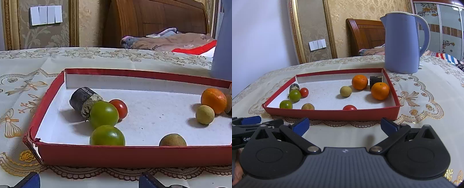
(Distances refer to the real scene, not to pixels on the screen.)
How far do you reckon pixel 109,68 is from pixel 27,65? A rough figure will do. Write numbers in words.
One hundred eighty-eight millimetres.
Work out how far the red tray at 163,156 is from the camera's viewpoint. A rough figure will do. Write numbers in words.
One hundred eighty millimetres.
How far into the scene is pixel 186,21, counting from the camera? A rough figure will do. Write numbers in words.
One thousand nine hundred twelve millimetres.
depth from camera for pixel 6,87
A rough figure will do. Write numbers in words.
Three hundred forty-eight millimetres.
